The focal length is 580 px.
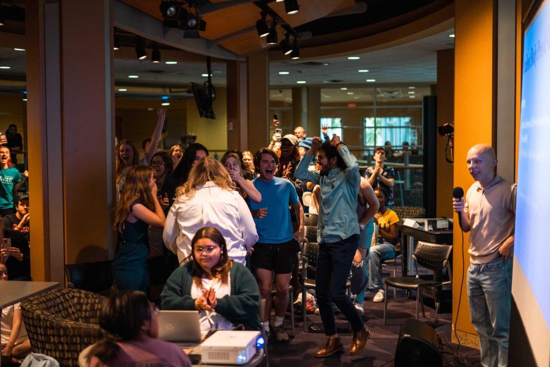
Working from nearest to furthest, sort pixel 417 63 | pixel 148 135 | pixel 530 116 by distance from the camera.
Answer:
pixel 530 116 < pixel 417 63 < pixel 148 135

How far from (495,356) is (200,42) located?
223 inches

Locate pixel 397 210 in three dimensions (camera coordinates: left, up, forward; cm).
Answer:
(-200, -45, 945)

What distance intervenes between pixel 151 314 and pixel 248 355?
48cm

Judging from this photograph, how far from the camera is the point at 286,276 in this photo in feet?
15.5

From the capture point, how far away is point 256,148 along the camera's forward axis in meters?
9.63

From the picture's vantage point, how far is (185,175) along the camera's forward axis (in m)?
4.73

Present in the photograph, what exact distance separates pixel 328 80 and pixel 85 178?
423 inches

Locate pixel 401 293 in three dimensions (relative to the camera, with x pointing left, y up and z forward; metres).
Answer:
(-1.51, -1.31, 6.90)

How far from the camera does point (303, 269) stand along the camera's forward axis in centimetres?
547

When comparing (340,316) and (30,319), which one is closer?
(30,319)

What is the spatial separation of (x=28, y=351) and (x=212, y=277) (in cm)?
180

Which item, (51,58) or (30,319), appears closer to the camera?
(30,319)

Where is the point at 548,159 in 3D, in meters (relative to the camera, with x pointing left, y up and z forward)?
(-1.06, 0.09, 2.25)

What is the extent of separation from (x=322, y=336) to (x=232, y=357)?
2.80 meters

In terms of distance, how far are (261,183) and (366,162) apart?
37.9 ft

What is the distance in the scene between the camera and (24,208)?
6062 millimetres

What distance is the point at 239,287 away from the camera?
10.3 feet

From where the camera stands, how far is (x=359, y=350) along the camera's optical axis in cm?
451

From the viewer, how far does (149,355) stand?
87.4 inches

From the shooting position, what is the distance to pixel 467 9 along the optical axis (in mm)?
4652

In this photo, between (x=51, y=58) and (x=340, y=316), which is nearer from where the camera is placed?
(x=51, y=58)

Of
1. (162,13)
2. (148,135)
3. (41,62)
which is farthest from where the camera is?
(148,135)
